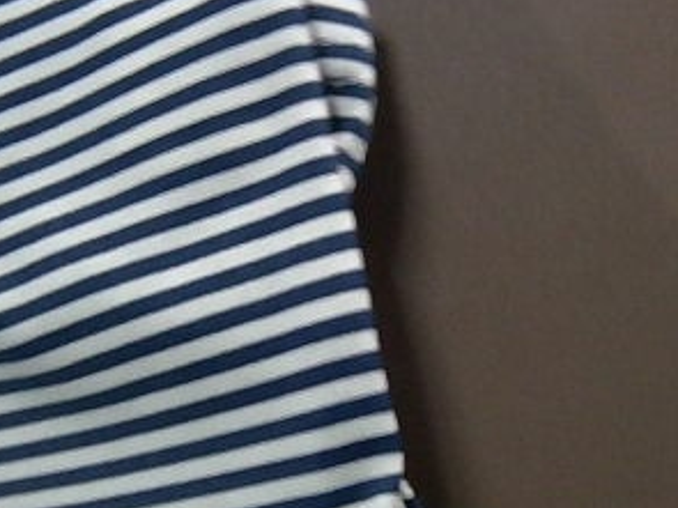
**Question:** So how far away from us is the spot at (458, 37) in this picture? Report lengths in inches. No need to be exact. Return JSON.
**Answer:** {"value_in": 8}

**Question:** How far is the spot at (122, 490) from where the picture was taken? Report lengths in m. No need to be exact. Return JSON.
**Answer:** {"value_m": 0.21}

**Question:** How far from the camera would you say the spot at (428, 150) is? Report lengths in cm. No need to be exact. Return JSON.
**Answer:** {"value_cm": 20}

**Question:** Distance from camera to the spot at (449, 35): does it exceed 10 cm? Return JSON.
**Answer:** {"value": true}

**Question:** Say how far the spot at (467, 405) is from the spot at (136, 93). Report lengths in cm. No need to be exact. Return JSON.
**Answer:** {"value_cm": 9}

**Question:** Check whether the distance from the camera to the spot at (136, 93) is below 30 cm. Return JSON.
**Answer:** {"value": true}

